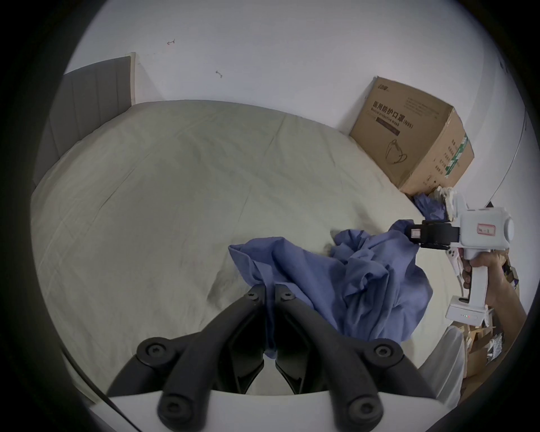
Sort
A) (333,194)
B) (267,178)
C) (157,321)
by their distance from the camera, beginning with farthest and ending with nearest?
(333,194), (267,178), (157,321)

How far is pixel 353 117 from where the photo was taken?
871mm

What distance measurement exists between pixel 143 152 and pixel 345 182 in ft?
1.81

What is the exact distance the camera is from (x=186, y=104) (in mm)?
616

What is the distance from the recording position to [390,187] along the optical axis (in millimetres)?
538

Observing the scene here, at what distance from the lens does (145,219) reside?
7.83 inches

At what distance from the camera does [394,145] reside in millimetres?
589

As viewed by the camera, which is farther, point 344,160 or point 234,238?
point 344,160

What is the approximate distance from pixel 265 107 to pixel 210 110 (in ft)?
1.29

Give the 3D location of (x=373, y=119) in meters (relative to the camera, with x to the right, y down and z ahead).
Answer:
(0.623, -0.587, 0.719)

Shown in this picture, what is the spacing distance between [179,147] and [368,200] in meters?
0.53

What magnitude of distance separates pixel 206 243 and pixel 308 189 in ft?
0.80

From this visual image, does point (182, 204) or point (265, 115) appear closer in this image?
point (182, 204)

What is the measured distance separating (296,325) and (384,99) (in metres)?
1.12

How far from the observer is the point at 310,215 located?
0.29 meters

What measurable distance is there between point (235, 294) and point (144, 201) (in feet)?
0.70

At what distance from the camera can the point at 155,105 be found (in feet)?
1.90

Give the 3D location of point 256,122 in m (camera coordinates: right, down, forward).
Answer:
(-0.054, -0.375, 0.564)

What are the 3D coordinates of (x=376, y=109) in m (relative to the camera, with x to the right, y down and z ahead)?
(0.641, -0.646, 0.676)

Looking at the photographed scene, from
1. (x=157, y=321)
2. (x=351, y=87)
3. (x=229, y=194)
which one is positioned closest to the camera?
(x=157, y=321)

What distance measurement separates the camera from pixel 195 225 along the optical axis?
0.22 metres

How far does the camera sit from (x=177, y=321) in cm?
13.4

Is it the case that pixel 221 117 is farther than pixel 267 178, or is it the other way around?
pixel 221 117
